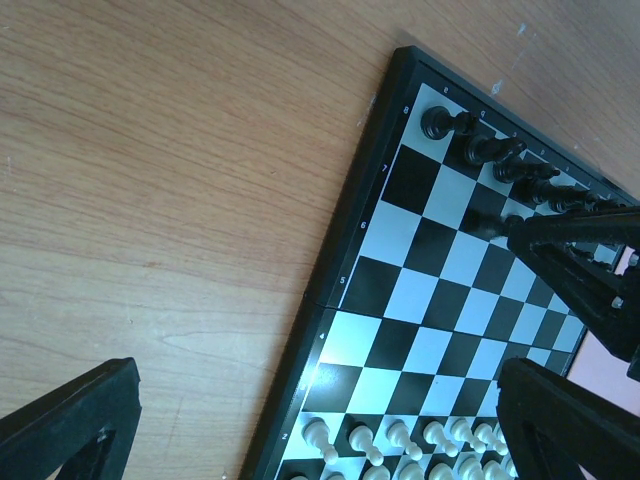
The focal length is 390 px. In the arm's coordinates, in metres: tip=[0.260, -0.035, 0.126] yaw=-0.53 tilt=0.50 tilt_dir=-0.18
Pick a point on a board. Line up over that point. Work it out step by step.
Board: at (418, 304)
Going straight down, the gripper lands at: (214, 256)
Error right in the picture ≈ 0.118 m
Error up in the picture ≈ -0.043 m
Picture right, in the arm's axes = (cos(yaw), sin(yaw)) = (cos(-0.53), sin(-0.53)) = (0.863, -0.506)
Picture up, in the arm's axes = (-sin(yaw), cos(yaw)) = (0.506, 0.863)
Move = error right × picture right + error up × picture up = 0.118 × (0.863, -0.506) + (-0.043) × (0.506, 0.863) = (0.080, -0.097) m
Target = tip + move = (0.260, -0.035) + (0.080, -0.097) = (0.340, -0.132) m
Length of the move = √(0.080² + (-0.097)²) = 0.126 m
Lined up already (within 0.02 m)? 0.126 ≥ 0.02, so no
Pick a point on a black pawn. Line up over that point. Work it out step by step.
Black pawn: at (483, 150)
Going straight down, the gripper lands at: (214, 256)
Error right in the picture ≈ 0.145 m
Error up in the picture ≈ 0.050 m
Picture right, in the arm's axes = (cos(yaw), sin(yaw)) = (cos(-0.53), sin(-0.53)) = (0.863, -0.506)
Picture up, in the arm's axes = (-sin(yaw), cos(yaw)) = (0.506, 0.863)
Move = error right × picture right + error up × picture up = 0.145 × (0.863, -0.506) + 0.050 × (0.506, 0.863) = (0.150, -0.030) m
Target = tip + move = (0.260, -0.035) + (0.150, -0.030) = (0.410, -0.065) m
Length of the move = √(0.150² + (-0.030)²) = 0.153 m
Lined up already (within 0.02 m)? 0.153 ≥ 0.02, so no
